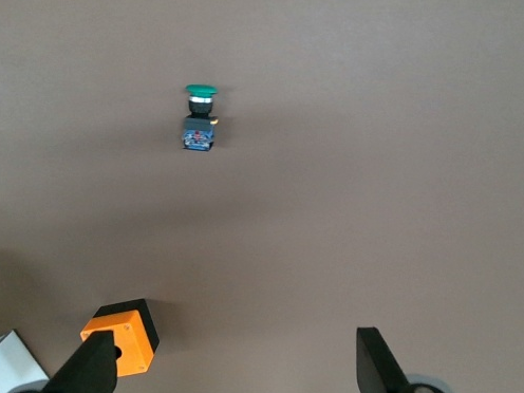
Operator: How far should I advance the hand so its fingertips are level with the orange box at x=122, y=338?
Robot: 35.8 centimeters
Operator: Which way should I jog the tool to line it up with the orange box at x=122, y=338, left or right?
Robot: Left
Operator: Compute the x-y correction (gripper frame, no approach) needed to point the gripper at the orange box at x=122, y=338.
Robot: 17.3 centimeters to the left / 18.4 centimeters down
